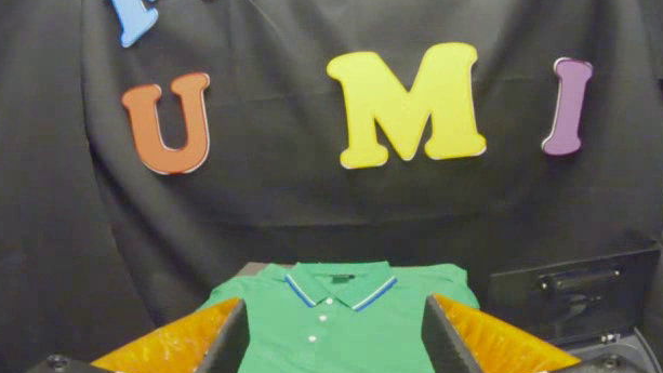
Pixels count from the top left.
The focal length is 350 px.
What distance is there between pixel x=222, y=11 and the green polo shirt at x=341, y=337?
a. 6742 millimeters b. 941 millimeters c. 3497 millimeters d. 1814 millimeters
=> b
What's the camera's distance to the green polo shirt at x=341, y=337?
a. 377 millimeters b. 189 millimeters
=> a
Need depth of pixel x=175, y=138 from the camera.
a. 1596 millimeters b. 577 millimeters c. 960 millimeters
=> c
